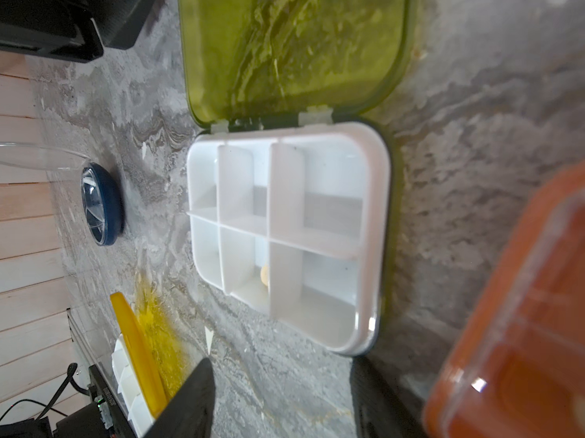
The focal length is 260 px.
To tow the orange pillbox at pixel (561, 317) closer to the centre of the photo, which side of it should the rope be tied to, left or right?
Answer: left
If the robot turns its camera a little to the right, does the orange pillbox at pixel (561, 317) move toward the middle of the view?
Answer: yes
